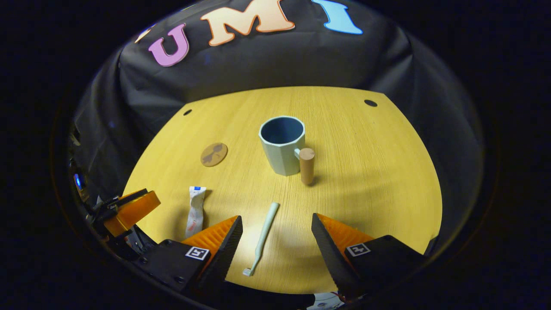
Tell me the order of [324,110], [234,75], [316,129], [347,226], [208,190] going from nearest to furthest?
[347,226]
[208,190]
[316,129]
[324,110]
[234,75]

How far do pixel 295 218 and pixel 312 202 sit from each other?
4.4cm

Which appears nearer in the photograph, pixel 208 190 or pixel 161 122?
pixel 208 190

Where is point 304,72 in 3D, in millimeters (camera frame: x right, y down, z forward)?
(119, -416, 469)

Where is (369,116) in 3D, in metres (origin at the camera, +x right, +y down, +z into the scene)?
(0.286, -0.146, 0.331)

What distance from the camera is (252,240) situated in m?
0.202

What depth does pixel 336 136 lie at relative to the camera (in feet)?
1.010

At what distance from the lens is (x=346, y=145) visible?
0.285 metres

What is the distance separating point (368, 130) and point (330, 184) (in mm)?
211

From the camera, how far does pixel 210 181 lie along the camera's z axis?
11.90 inches

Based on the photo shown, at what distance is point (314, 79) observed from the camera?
487mm

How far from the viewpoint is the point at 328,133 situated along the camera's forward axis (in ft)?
1.048

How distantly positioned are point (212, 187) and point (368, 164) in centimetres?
35.1

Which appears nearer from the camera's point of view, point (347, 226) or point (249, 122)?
point (347, 226)

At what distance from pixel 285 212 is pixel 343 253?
0.169 metres

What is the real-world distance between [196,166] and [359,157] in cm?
41.1

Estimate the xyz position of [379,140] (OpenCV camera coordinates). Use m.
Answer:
(0.259, -0.052, 0.273)

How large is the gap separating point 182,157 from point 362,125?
21.77 inches

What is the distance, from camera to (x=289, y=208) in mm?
231

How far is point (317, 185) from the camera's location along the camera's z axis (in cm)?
24.6

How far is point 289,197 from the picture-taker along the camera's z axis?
0.244 metres

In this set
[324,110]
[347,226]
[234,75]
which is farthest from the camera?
[234,75]

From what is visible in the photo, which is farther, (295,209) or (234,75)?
(234,75)
